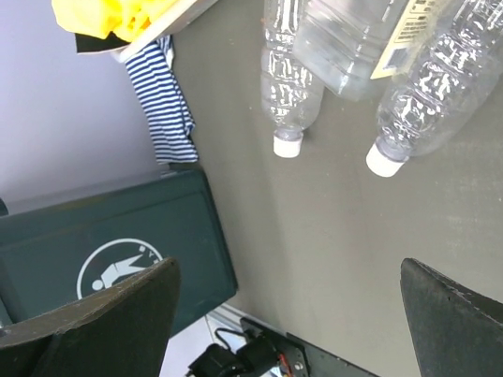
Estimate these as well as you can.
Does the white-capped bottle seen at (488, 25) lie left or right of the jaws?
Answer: Right, as far as I can tell.
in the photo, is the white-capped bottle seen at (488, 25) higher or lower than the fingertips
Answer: In the photo, the white-capped bottle seen at (488, 25) appears higher than the fingertips.
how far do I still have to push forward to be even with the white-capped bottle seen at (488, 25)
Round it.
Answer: Close to 0.14 m.
